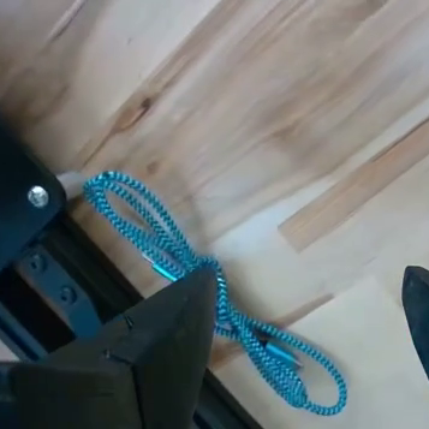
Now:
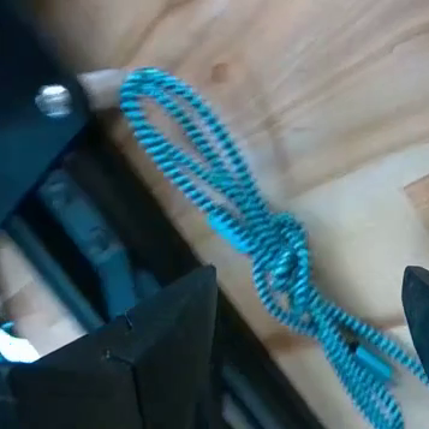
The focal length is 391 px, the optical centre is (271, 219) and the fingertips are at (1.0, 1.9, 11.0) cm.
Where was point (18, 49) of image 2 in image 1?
[10, 164]
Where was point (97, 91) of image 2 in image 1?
[66, 187]
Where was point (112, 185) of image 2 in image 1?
[76, 252]
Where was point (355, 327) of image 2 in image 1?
[263, 329]
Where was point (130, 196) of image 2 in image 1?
[90, 259]
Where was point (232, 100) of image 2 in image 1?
[162, 185]
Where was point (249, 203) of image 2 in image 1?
[181, 251]
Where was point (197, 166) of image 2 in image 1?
[143, 230]
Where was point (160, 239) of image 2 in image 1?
[115, 289]
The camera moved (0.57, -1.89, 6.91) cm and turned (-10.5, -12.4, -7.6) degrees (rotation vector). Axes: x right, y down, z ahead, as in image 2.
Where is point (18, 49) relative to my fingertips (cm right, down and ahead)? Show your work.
Match in image 1: (10, 164)
Lens distortion: small
Without the rotation = (10, 164) rotated by (10.5, 12.4, 7.6) degrees = (122, 71)
Shift in x = 122 - 18 = 104 px
Pixels from centre = 122 - 271 = -149 px
Depth = (focal length * move right - pixels from centre * move ahead) / shift = (391 * 0.57 - (-149) * 6.91) / 104 = (222.87 - (-1029.59)) / 104 = 1252.46 / 104 = 12.0 cm
Right of the camera: about -7.9 cm
Down from the camera: about -5.3 cm
From the fingertips = (right, down, depth) - fingertips = (-7.9, -5.3, 12.0) - (1.0, 1.9, 11.0) = (-8.9, -7.2, 1.0) cm
Between the fingers? no
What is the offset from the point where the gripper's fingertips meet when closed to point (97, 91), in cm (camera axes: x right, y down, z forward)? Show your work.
Match in image 1: (66, 187)
Lens distortion: small
Without the rotation = (66, 187) rotated by (10.5, 12.4, 7.6) degrees = (169, 98)
Shift in x = 169 - 97 = 72 px
Pixels from centre = 169 - 271 = -102 px
Depth = (focal length * move right - pixels from centre * move ahead) / shift = (391 * 0.57 - (-102) * 6.91) / 72 = (222.87 - (-704.82)) / 72 = 927.69 / 72 = 12.9 cm
Right of the camera = (x - centre x) * depth / focal length = (97 - 271) * 12.9 / 391 = -5.7 cm
Down from the camera = (y - centre y) * depth / focal length = (91 - 219) * 12.9 / 391 = -4.2 cm
From the fingertips = (right, down, depth) - fingertips = (-5.7, -4.2, 12.9) - (1.0, 1.9, 11.0) = (-6.7, -6.1, 1.9) cm
Between the fingers? no
